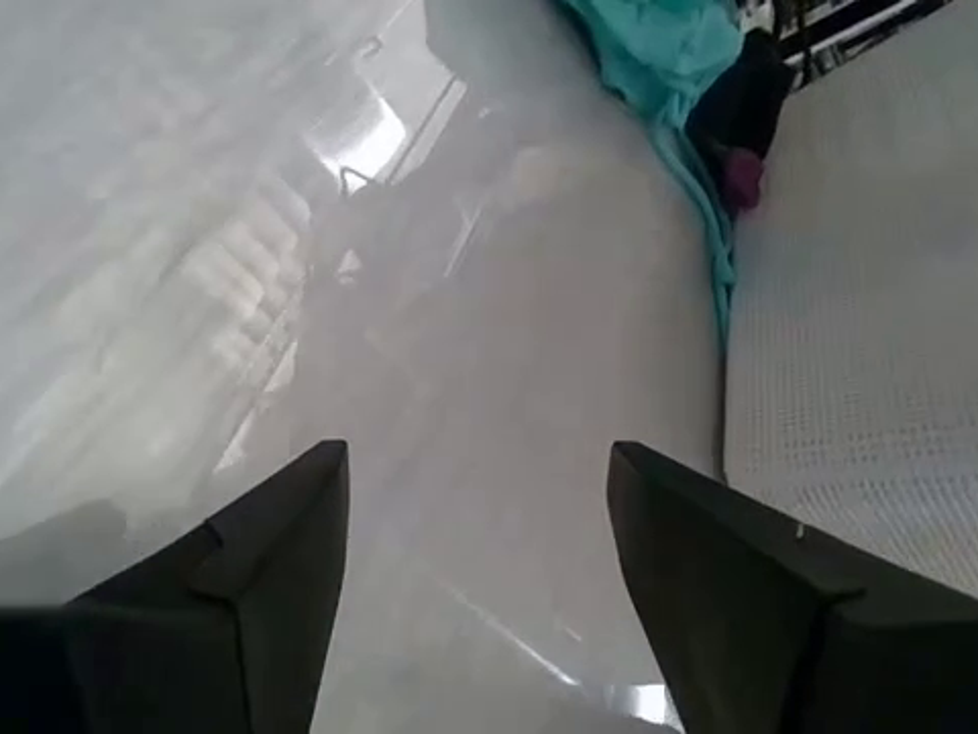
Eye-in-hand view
Q: The teal-green garment at pixel (x=667, y=41) sideways from the fingers: how far?
A: That's 0.113 meters to the right.
Q: How far above or below the gripper's pointing line is the teal-green garment at pixel (x=667, y=41) in the wrist camera image?
A: I'd say 0.094 meters up.
Q: what depth is the teal-green garment at pixel (x=667, y=41) at
A: Looks like 0.331 meters.
